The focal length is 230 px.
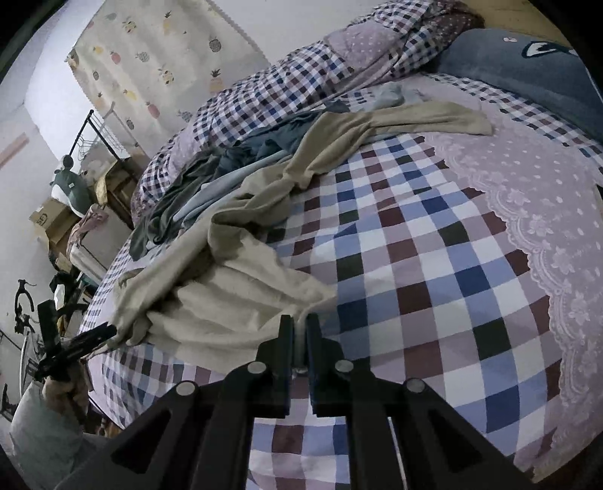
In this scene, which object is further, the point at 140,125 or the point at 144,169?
the point at 144,169

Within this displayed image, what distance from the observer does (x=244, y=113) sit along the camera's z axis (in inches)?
28.33

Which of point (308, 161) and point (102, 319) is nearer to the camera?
point (308, 161)

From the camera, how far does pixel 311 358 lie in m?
0.086

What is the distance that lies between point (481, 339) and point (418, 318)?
0.049 m

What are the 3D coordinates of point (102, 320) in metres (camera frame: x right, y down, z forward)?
(-0.543, 0.164, 0.463)

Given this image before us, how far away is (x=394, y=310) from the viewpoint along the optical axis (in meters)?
0.156

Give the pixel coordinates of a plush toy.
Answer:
(68, 185)

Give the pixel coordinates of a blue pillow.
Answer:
(528, 71)

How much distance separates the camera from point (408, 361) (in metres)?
0.127

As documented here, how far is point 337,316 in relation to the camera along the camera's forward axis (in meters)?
0.181

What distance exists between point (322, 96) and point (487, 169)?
0.661m

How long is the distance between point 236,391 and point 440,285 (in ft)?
0.496

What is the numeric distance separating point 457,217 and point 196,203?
505 millimetres

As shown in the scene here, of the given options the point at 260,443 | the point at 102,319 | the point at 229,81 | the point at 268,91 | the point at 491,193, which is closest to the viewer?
the point at 260,443

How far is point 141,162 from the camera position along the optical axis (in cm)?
133.7

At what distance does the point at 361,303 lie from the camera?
17.5cm

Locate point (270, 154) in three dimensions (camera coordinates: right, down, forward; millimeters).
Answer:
(-56, -227, 452)

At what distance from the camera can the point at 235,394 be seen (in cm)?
6.3
